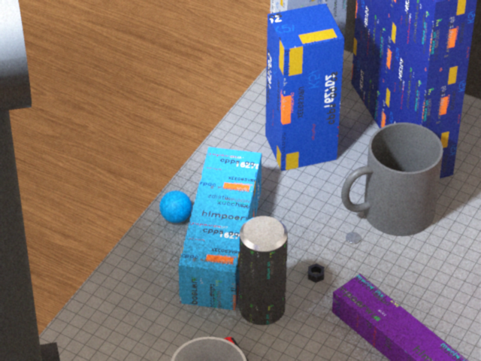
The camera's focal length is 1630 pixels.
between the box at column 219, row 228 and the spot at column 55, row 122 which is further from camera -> spot at column 55, row 122
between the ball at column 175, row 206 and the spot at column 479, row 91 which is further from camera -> spot at column 479, row 91
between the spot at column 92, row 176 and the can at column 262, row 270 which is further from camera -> spot at column 92, row 176
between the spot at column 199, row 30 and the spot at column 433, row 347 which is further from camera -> spot at column 199, row 30
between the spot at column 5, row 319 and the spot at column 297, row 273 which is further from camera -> spot at column 297, row 273
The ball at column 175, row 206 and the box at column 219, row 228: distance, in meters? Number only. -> 0.09
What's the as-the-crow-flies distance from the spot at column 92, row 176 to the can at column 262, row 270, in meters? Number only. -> 1.34
